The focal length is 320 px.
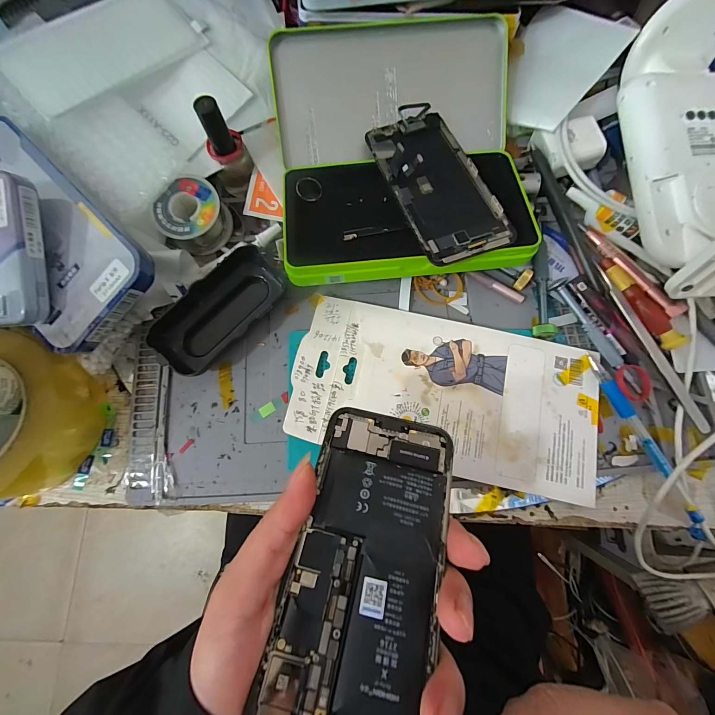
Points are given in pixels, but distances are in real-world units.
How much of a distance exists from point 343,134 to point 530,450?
0.30 m

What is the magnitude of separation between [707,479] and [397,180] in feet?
1.09

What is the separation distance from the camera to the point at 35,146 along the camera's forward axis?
9.77 inches

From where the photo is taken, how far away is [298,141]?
276mm

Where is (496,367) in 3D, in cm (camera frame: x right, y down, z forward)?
(11.0, 0.8, 25.7)

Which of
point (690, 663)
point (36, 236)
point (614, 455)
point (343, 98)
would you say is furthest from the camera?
point (690, 663)

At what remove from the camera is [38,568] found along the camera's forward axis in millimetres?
913

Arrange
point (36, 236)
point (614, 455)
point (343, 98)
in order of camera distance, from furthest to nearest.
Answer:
point (343, 98) > point (614, 455) > point (36, 236)

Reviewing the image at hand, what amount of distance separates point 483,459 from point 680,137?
279mm

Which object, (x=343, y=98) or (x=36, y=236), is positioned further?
(x=343, y=98)

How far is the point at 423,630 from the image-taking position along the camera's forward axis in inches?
5.42

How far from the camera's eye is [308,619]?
5.45 inches

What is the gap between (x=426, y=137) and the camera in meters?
0.26

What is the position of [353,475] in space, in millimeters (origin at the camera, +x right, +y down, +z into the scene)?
(-2, 60, 166)

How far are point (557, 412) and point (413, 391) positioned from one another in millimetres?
112

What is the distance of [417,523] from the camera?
0.15m

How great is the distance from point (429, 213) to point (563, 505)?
0.24 metres

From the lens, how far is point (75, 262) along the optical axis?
23.3 centimetres

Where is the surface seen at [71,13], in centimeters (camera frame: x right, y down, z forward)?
(-23.4, -28.2, 26.5)

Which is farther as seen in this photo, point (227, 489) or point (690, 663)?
point (690, 663)

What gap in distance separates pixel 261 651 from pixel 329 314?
0.678ft

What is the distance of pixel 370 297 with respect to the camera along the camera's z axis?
0.28 metres
